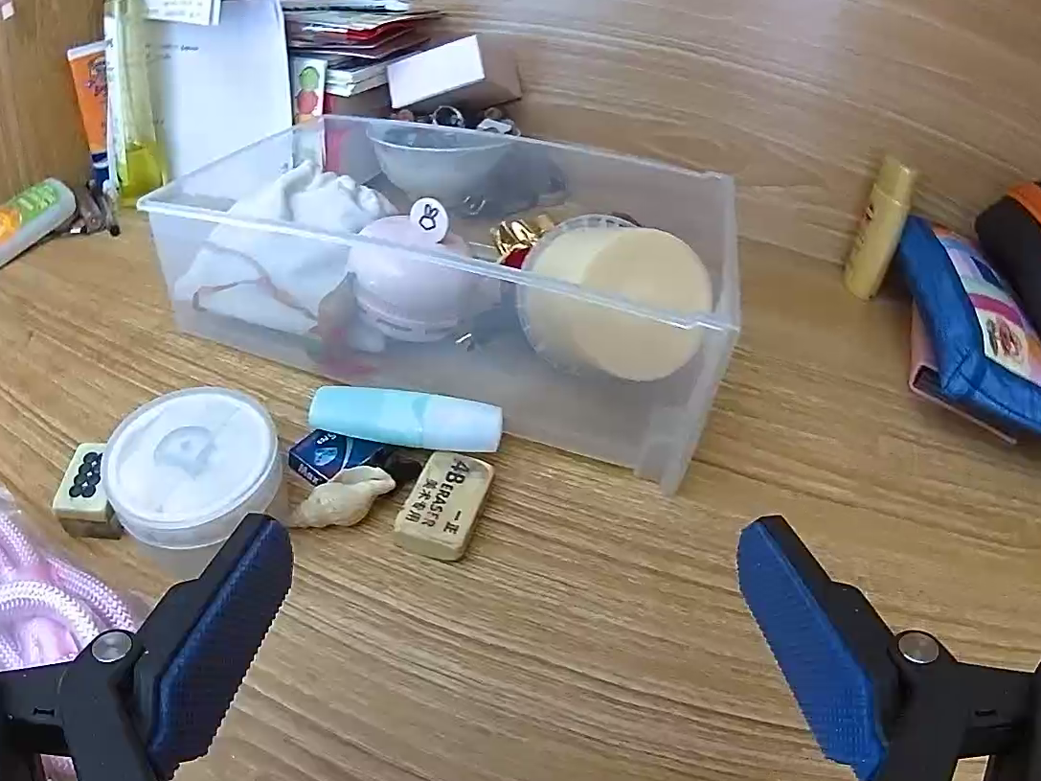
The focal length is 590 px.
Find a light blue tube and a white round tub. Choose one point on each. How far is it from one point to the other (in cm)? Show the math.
Light blue tube: pixel (407, 421), depth ≈ 20.9 cm
White round tub: pixel (192, 467), depth ≈ 16.9 cm
Gap across the image ≈ 6.7 cm
Depth gap = 20.9 - 16.9 = 4.0 cm
Distance = √(gap across the image² + depth gap²) = √(6.7² + 4.0²) = 7.8 cm
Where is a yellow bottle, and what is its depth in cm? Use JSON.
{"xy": [129, 64], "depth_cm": 32.9}
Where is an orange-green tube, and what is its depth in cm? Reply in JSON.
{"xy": [14, 219], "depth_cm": 31.6}
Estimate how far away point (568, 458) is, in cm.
22.9
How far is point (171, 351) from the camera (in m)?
0.258
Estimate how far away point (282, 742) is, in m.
0.129
